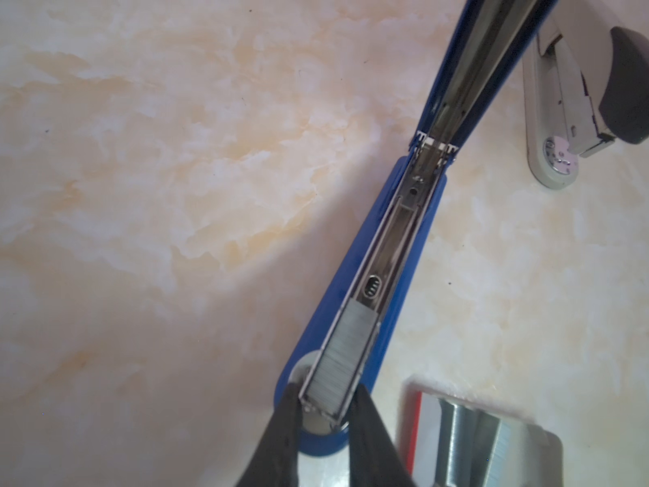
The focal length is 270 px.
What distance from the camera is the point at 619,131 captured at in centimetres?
15.6

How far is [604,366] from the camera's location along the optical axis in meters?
0.175

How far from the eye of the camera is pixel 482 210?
0.182 meters

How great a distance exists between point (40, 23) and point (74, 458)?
0.206 m

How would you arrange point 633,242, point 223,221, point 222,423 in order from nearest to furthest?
point 222,423
point 223,221
point 633,242

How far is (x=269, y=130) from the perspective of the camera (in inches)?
6.41

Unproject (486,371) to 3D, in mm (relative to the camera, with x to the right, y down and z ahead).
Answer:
(94, 69, 157)

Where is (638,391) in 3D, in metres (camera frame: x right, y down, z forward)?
(0.203, 0.089, 0.176)

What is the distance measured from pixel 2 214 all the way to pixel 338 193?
6.35 inches

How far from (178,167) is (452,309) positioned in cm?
17.2

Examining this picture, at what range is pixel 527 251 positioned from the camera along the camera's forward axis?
18.2 centimetres

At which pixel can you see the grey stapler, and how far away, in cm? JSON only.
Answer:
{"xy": [590, 96], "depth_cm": 17.6}

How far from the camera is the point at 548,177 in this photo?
19.3 centimetres

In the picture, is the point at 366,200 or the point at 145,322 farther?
the point at 366,200

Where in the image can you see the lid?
(488, 55)

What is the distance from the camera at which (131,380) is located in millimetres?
121

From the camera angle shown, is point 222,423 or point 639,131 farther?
point 639,131

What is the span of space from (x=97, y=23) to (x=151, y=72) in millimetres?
41

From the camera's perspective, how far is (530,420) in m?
0.156
